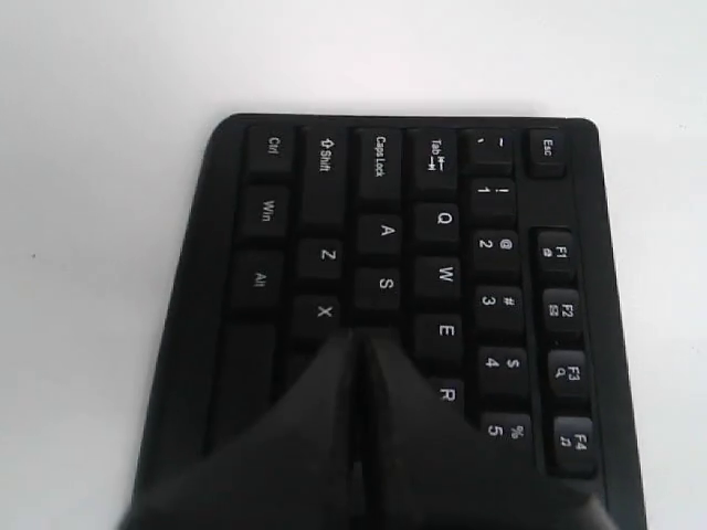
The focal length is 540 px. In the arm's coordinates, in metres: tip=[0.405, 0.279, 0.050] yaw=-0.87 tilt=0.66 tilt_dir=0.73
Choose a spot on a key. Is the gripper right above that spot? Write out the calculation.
Key: pixel (323, 214)
Where the gripper would land: (357, 402)
Gap right in the picture ≈ -0.012 m
Gap up in the picture ≈ 0.059 m
Picture right, in the arm's axes = (cos(yaw), sin(yaw)) = (cos(-0.87), sin(-0.87)) = (0.645, -0.764)
Picture up, in the arm's axes = (-sin(yaw), cos(yaw)) = (0.764, 0.645)
Move = gap right × picture right + gap up × picture up = -0.012 × (0.645, -0.764) + 0.059 × (0.764, 0.645) = (0.037, 0.047) m
Target = tip + move = (0.405, 0.279) + (0.037, 0.047) = (0.442, 0.326) m
Distance to move = √(0.037² + 0.047²) = 0.060 m
Lined up (within 0.02 m)? 0.060 ≥ 0.02, so no
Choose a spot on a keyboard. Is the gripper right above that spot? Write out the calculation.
Keyboard: pixel (453, 236)
Where the gripper would land: (357, 402)
Gap right in the picture ≈ 0.030 m
Gap up in the picture ≈ 0.052 m
Picture right, in the arm's axes = (cos(yaw), sin(yaw)) = (cos(-0.87), sin(-0.87)) = (0.645, -0.764)
Picture up, in the arm's axes = (-sin(yaw), cos(yaw)) = (0.764, 0.645)
Move = gap right × picture right + gap up × picture up = 0.030 × (0.645, -0.764) + 0.052 × (0.764, 0.645) = (0.059, 0.011) m
Target = tip + move = (0.405, 0.279) + (0.059, 0.011) = (0.464, 0.290) m
Distance to move = √(0.059² + 0.011²) = 0.060 m
Lined up (within 0.02 m)? 0.060 ≥ 0.02, so no
